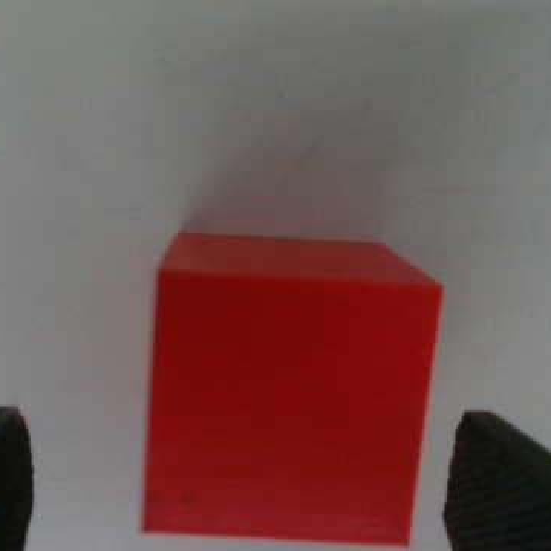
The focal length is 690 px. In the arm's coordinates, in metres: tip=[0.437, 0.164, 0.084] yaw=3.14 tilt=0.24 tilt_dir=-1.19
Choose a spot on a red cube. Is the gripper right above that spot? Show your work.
Red cube: at (296, 319)
Spot straight below the gripper: (243, 436)
Gap right in the image ≈ 0.010 m
Gap up in the image ≈ 0.022 m
Image right, in the arm's axes = (cos(yaw), sin(yaw)) = (cos(3.14), sin(3.14)) = (-1.000, 0.002)
Image up, in the arm's axes = (-sin(yaw), cos(yaw)) = (-0.002, -1.000)
Move = gap right × image right + gap up × image up = 0.010 × (-1.000, 0.002) + 0.022 × (-0.002, -1.000) = (-0.010, -0.022) m
Goal = tip + move = (0.437, 0.164) + (-0.010, -0.022) = (0.427, 0.142) m
Distance to move = √((-0.010)² + (-0.022)²) = 0.024 m
Lined up (within 0.02 m)? 0.024 ≥ 0.02, so no
